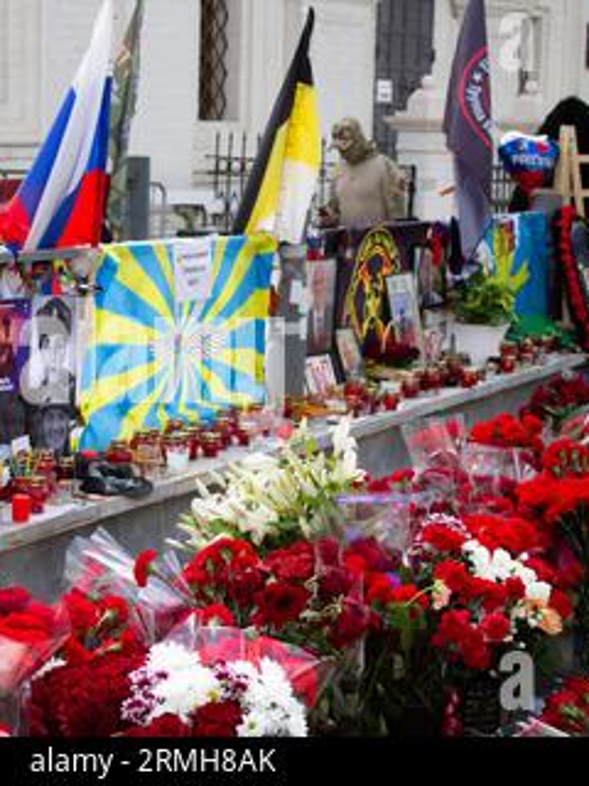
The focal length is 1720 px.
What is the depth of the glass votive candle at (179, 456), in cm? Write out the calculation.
Endpoints: (176, 434), (178, 473)
True size ≈ 16.8 cm
Apparent size = √((178 - 176)² + (473 - 434)²) = 39 px
Distance = focal length × true size / apparent size = 1720 × 16.8 / 39 = 740.9 cm
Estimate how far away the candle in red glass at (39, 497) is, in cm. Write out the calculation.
Endpoints: (39, 475), (39, 513)
True size ≈ 14.6 cm
Apparent size = 513 - 475 = 38 px
Distance = focal length × true size / apparent size = 1720 × 14.6 / 38 = 660.8 cm
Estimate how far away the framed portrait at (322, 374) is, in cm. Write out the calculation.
Endpoints: (321, 354), (321, 393)
True size ≈ 20.9 cm
Apparent size = 393 - 354 = 39 px
Distance = focal length × true size / apparent size = 1720 × 20.9 / 39 = 921.7 cm
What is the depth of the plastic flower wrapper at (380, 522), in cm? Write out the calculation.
Endpoints: (340, 523), (411, 522)
True size ≈ 18.7 cm
Apparent size = √((411 - 340)² + (523 - 522)²) = 71 px
Distance = focal length × true size / apparent size = 1720 × 18.7 / 71 = 453.0 cm
